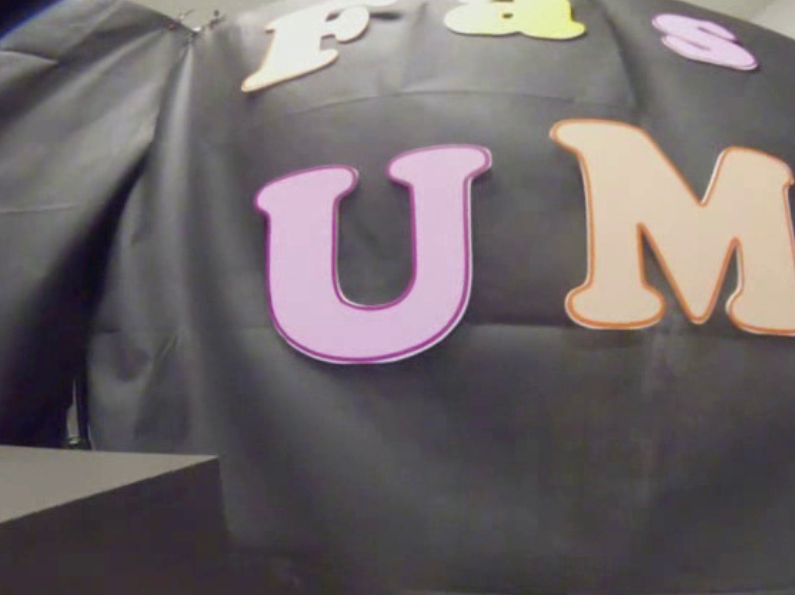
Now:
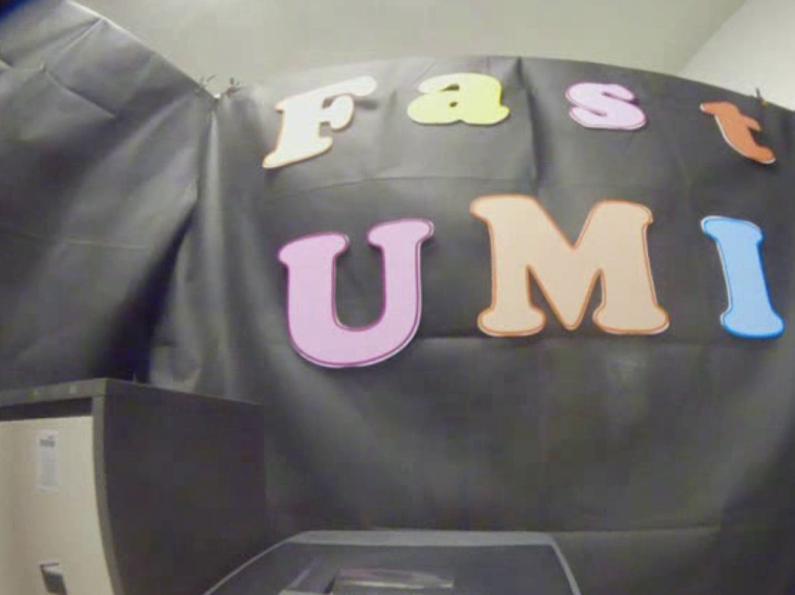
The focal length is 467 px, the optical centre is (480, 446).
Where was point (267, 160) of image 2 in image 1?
[248, 82]
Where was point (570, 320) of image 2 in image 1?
[697, 309]
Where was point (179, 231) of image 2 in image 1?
[126, 181]
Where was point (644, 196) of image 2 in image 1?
[777, 148]
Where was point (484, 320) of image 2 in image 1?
[575, 302]
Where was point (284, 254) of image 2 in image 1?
[265, 198]
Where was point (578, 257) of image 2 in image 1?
[707, 219]
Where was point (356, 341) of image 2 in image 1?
[371, 325]
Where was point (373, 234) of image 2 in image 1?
[396, 166]
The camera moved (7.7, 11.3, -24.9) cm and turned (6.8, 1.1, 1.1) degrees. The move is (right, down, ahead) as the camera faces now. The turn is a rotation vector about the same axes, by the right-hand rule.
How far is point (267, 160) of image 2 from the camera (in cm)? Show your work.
In image 1: (248, 82)
Lens distortion: too large to triangulate
Estimated depth ~ 75.0 cm
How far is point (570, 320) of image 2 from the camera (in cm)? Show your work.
In image 1: (697, 309)
Lens distortion: too large to triangulate
Estimated depth ~ 72.0 cm
